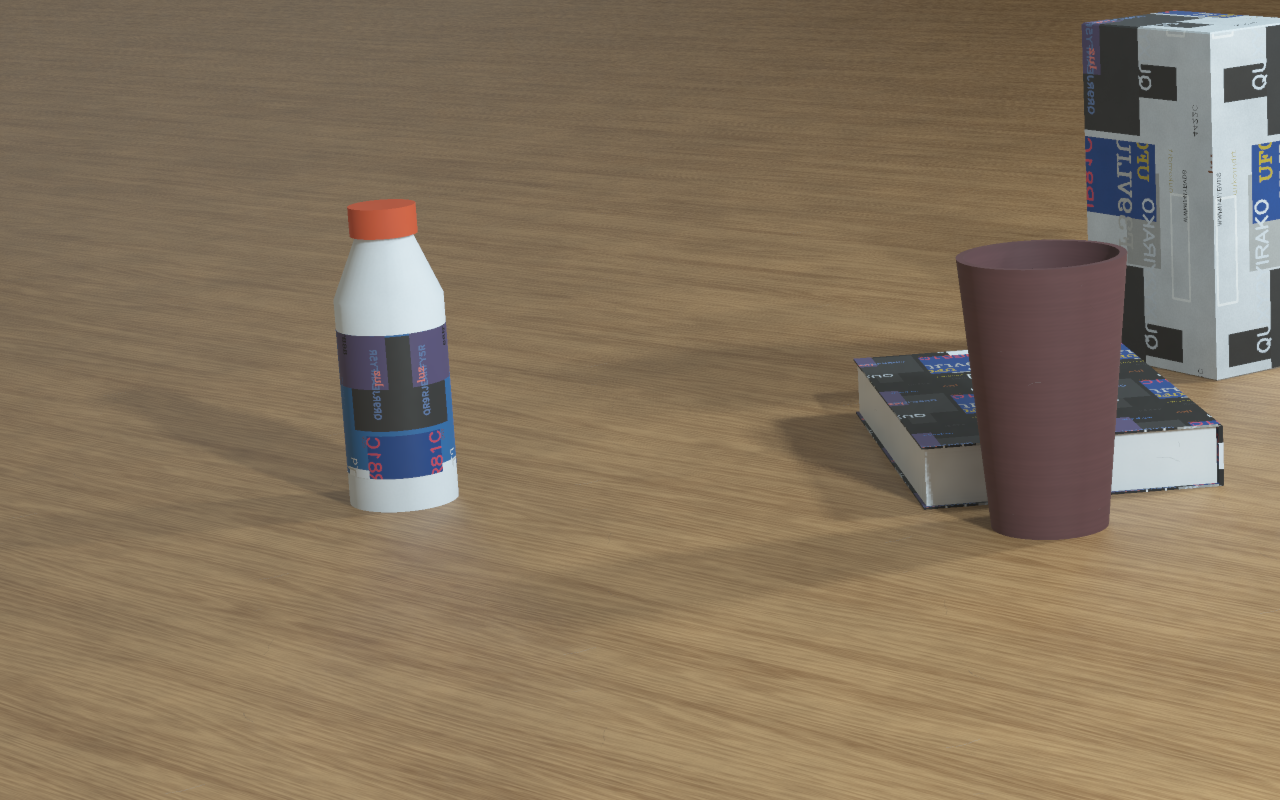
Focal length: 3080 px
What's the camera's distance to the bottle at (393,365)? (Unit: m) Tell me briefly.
About 1.34 m from the camera.

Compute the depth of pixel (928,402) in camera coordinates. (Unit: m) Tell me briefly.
Its depth is about 1.38 m.

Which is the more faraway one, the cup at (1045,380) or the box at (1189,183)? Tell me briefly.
The box is the farther one.

